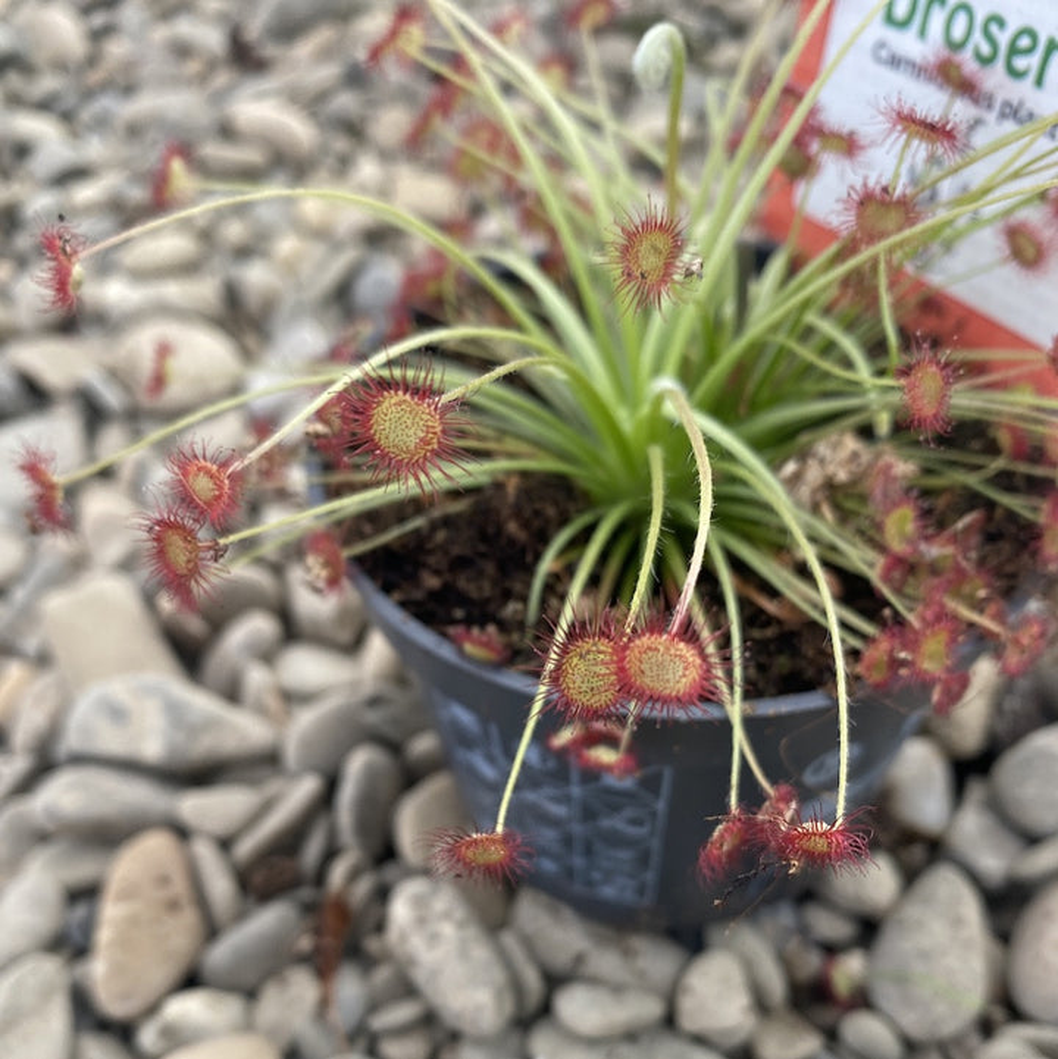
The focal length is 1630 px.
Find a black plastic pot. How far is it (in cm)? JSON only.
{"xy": [650, 807], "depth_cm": 22.6}
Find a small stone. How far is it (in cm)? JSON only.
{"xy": [162, 726], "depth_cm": 27.3}
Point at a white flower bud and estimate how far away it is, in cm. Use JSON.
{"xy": [656, 56], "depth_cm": 21.1}
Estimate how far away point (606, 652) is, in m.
0.178
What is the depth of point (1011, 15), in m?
0.222
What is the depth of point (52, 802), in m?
0.264
